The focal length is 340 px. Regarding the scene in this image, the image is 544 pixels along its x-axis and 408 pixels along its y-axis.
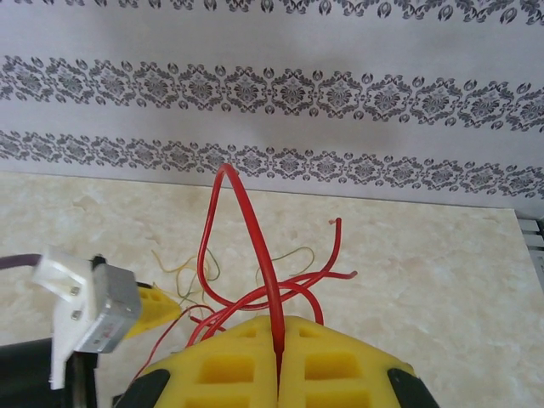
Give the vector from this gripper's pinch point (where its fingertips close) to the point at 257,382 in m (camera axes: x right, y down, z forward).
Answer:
(-0.003, -0.004, -0.033)

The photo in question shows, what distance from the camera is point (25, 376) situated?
215mm

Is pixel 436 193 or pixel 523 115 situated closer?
pixel 523 115

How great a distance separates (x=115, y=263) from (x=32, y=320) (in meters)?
0.129

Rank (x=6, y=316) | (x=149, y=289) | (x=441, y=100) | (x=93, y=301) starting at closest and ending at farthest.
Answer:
(x=93, y=301), (x=149, y=289), (x=441, y=100), (x=6, y=316)

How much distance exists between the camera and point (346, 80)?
15.84 inches

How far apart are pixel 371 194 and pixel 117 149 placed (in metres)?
0.430

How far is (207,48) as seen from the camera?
387 mm

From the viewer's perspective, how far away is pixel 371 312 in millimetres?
470

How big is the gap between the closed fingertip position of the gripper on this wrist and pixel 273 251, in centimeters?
43.4

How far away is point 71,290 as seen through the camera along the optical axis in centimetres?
20.7

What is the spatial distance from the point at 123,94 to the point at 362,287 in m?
0.434

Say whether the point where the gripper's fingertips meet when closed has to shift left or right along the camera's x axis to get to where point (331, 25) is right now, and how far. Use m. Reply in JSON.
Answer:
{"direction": "right", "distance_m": 0.063}

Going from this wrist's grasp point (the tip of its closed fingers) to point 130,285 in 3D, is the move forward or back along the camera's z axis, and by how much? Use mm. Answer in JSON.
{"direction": "forward", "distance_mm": 127}

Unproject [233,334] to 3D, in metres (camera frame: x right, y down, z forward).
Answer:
(-0.009, 0.030, 0.079)

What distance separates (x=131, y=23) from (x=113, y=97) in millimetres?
120

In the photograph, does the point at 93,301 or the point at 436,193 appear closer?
the point at 93,301

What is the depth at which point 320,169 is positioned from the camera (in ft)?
1.760

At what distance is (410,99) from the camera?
0.413m

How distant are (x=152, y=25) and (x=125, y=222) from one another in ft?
1.041

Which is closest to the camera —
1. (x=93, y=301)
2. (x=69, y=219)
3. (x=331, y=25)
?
(x=93, y=301)

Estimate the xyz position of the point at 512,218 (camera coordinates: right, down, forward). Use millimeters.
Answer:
(401, 19, 553)

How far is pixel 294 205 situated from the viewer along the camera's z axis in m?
0.574

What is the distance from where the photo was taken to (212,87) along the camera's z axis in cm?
43.0

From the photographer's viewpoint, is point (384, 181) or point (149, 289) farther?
point (384, 181)

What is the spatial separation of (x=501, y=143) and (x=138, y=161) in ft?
1.810

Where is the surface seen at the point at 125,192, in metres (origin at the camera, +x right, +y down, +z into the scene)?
(-0.262, -0.027, 0.594)
